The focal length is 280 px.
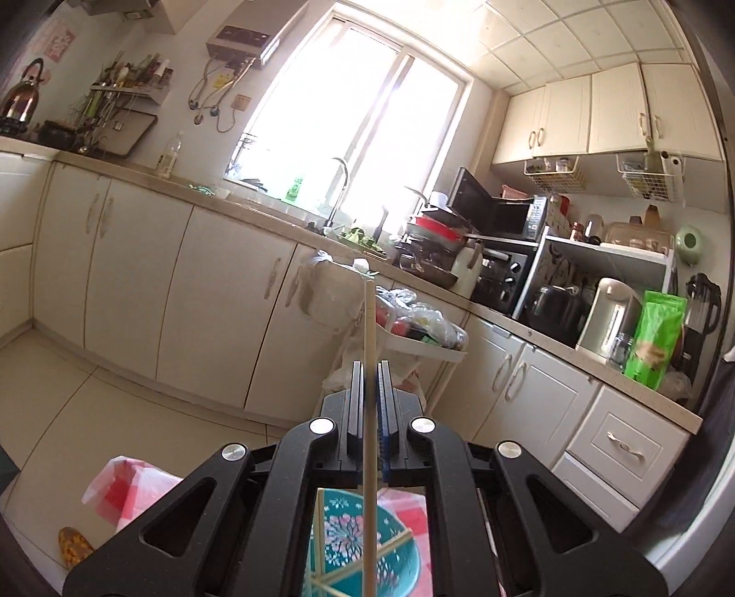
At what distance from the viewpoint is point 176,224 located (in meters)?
0.737

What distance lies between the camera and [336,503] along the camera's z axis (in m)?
0.209

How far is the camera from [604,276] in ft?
3.244

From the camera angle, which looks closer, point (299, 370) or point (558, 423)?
point (558, 423)

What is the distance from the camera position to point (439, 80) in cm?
149.3

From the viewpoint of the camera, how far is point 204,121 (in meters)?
1.060

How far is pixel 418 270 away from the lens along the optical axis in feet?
3.610

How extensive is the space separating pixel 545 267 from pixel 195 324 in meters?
1.461

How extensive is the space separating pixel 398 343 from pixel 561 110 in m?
1.562

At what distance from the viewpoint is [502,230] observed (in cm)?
141.8

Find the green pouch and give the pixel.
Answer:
(658, 339)

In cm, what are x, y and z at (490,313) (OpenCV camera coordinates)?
(49.1, 5.9, 103.7)

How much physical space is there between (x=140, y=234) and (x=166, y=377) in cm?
53.1

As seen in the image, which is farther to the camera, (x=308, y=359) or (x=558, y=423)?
(x=308, y=359)

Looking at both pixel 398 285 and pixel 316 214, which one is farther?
pixel 316 214

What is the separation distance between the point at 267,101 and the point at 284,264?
1053mm

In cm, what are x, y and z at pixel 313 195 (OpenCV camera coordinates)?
(-27.2, -54.7, 141.8)

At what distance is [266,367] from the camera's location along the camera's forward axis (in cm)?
95.0
